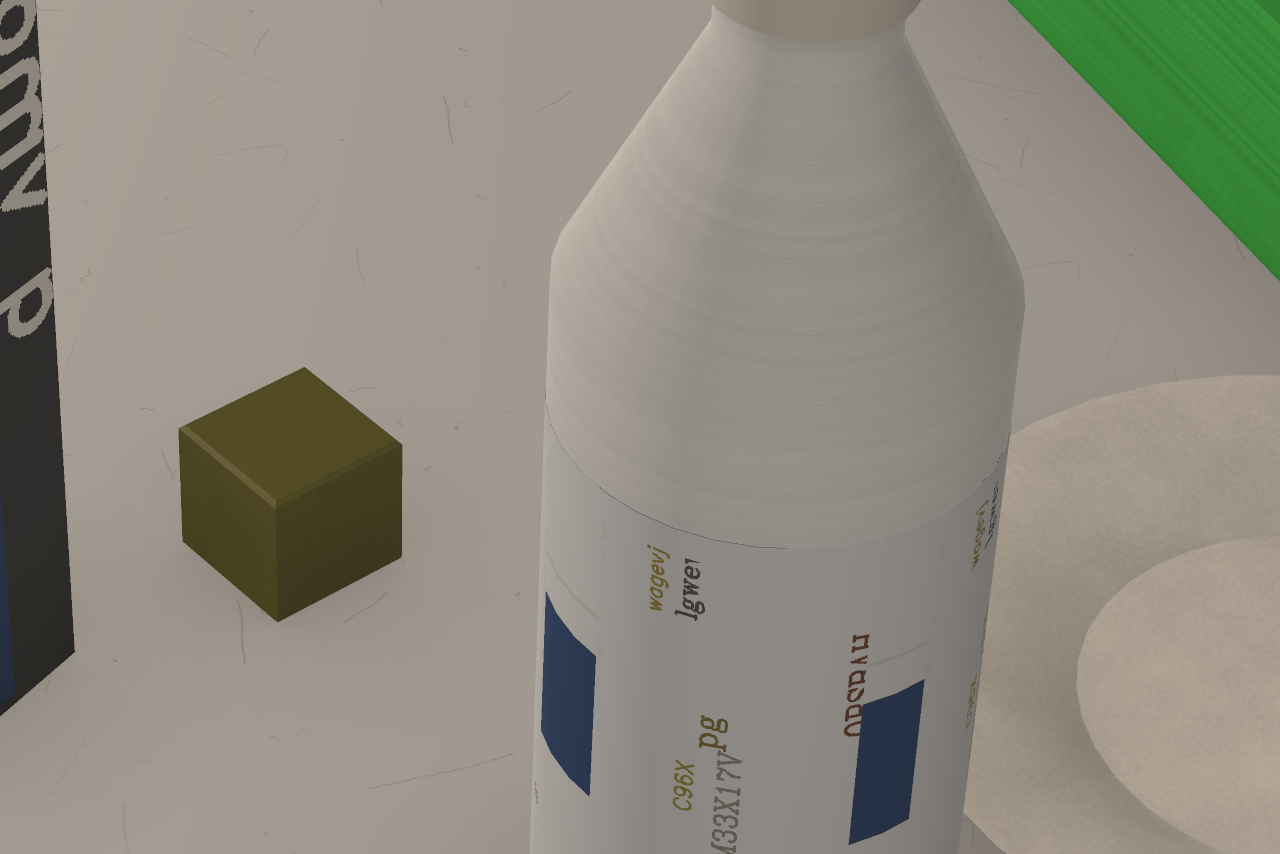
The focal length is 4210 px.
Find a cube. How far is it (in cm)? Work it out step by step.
Pixel: (291, 493)
Endpoints: (242, 397), (342, 588)
Size in pixels = √((342 - 242)² + (588 - 397)²) = 216 px
Real size ≈ 3.9 cm
Distance from the camera = focal length · real size / size in pixels = 4210 · 3.9 / 216 = 76.0 cm
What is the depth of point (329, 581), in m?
0.751
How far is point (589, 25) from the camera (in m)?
0.900
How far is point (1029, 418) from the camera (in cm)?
80.2
